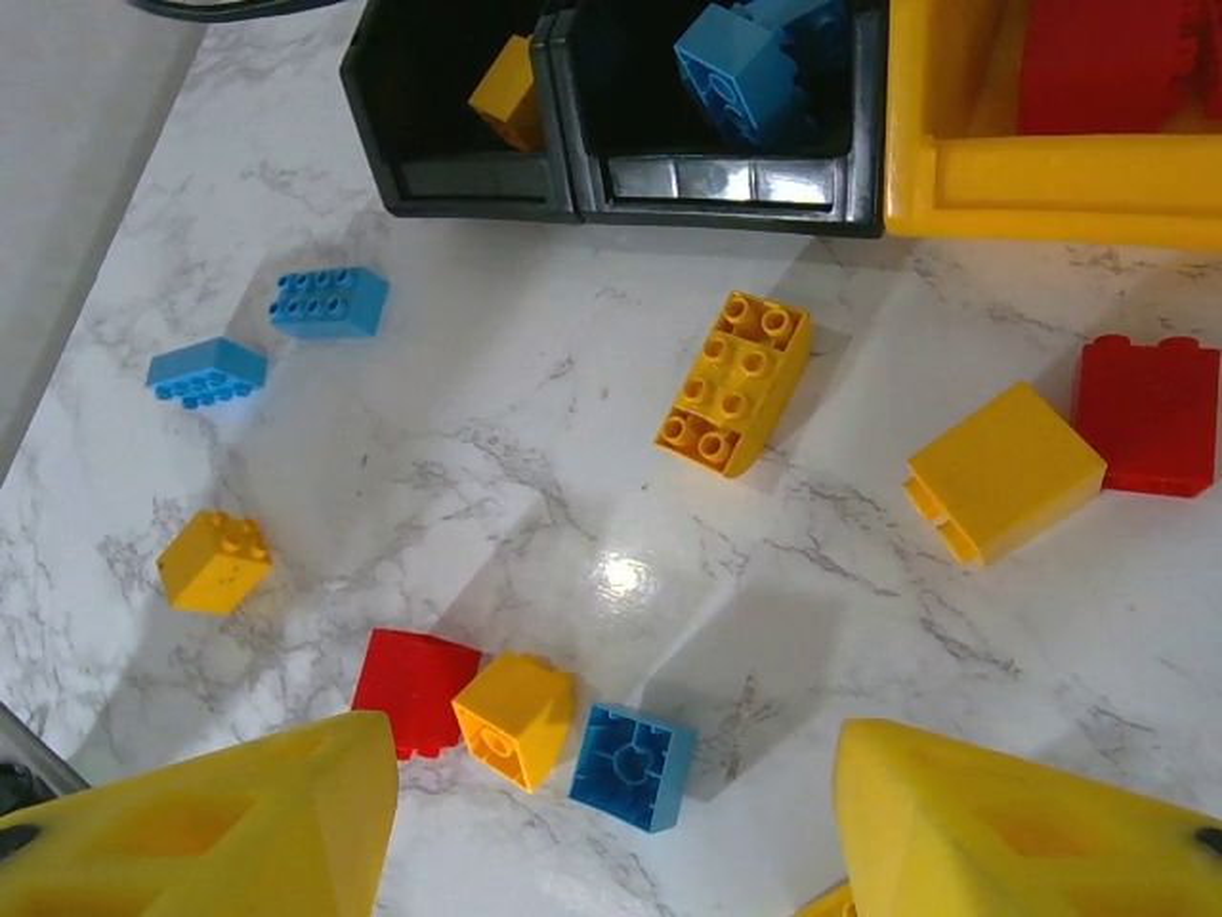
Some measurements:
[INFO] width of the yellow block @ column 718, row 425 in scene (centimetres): 3.4
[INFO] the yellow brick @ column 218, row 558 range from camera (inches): 14.1
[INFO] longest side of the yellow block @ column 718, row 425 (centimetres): 6.1
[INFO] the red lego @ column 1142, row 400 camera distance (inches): 8.0
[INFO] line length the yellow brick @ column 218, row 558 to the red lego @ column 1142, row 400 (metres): 0.372
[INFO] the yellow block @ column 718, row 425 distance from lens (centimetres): 25.9
